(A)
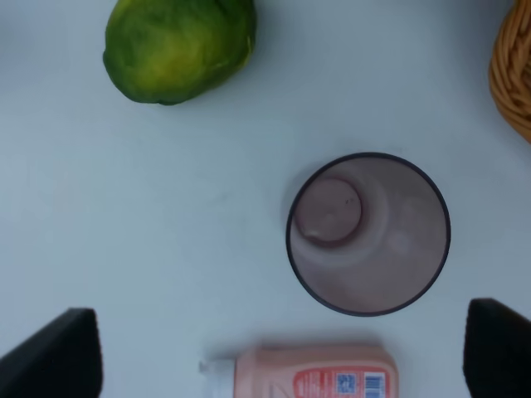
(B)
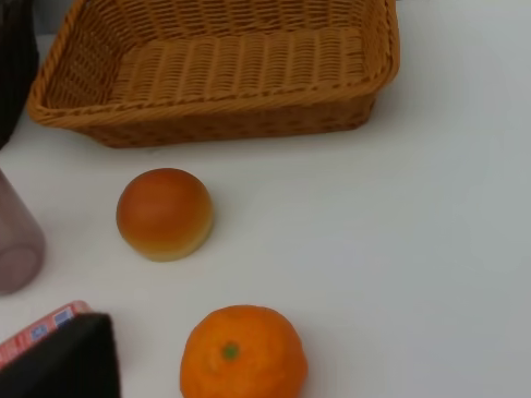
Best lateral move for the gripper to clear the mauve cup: right.
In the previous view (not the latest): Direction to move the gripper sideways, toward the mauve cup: right.
